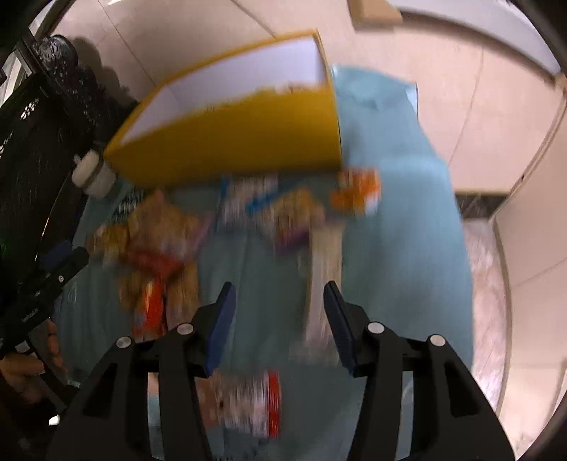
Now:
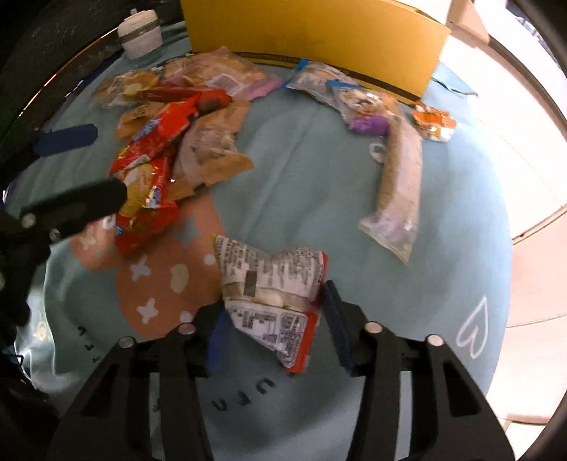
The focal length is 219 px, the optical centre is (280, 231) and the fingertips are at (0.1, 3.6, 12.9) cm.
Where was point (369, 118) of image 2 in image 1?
[287, 237]
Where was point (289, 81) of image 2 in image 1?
[218, 216]
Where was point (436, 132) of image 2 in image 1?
[358, 209]
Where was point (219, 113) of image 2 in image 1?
[178, 285]
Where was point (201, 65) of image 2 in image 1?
[151, 224]
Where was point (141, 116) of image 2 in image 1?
[131, 291]
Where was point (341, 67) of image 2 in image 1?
[256, 171]
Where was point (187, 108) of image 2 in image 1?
[157, 293]
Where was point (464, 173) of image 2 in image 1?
[396, 238]
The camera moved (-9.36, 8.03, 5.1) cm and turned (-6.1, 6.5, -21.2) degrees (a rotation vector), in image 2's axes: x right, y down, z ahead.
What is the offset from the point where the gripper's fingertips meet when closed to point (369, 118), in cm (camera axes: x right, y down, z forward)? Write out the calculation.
Same point in image 1: (287, 237)
Lens distortion: too large to triangulate
Depth ~ 16.3 cm
Right of the camera ~ 7.8 cm
Down from the camera ~ -10.0 cm
Offset = (right, down, depth) - fingertips = (7.8, -10.0, 16.3) - (0.1, 3.6, 12.9) = (7.7, -13.6, 3.4) cm
Is that point where the fingertips would close? no
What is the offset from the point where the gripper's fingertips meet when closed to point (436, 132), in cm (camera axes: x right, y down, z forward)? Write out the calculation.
Same point in image 1: (358, 209)
Lens distortion: too large to triangulate
Depth ~ 15.8 cm
Right of the camera ~ 15.4 cm
Down from the camera ~ -9.8 cm
Offset = (right, down, depth) - fingertips = (15.4, -9.8, 15.8) - (0.1, 3.6, 12.9) = (15.3, -13.4, 2.9) cm
Is that point where the fingertips would close? no
